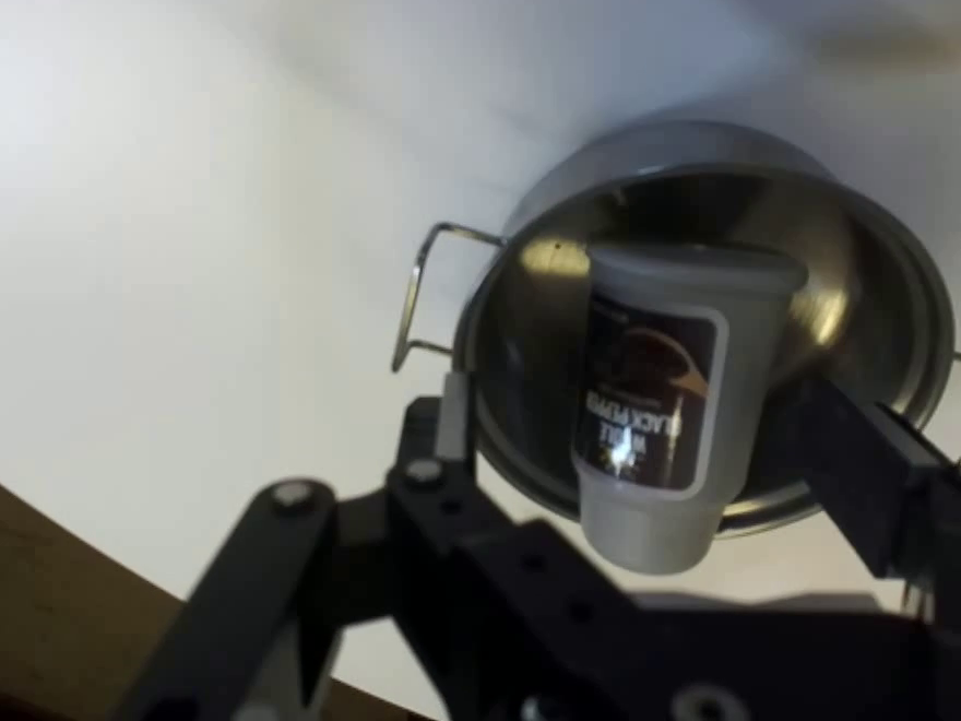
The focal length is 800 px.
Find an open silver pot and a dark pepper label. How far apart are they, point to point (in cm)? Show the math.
Open silver pot: pixel (932, 310), depth ≈ 15.0 cm
Dark pepper label: pixel (647, 393), depth ≈ 15.9 cm
Difference across the image ≈ 5.4 cm
Depth difference = 15.9 − 15.0 = 0.9 cm
Total distance = √(difference across the image² + depth difference²) = √(5.4² + 0.9²) = 5.5 cm
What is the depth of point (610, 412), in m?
0.165
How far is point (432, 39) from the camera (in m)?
0.165
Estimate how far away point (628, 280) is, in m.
0.153
